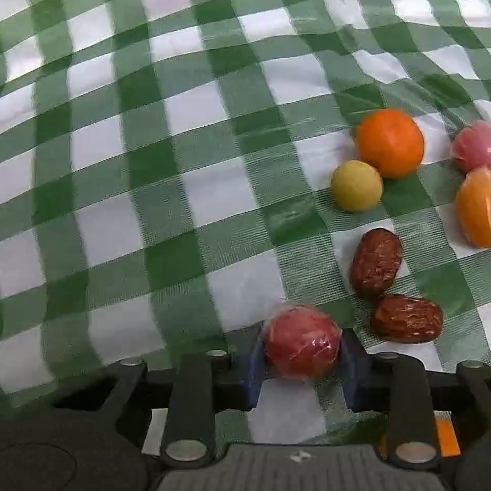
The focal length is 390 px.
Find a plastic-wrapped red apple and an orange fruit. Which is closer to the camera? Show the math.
Plastic-wrapped red apple: pixel (302, 338), depth ≈ 13.3 cm
Orange fruit: pixel (389, 137), depth ≈ 17.9 cm
Comparison: 13.3 < 17.9
Answer: plastic-wrapped red apple
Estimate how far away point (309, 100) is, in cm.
20.8
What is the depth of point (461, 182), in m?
0.199
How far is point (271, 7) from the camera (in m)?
0.230
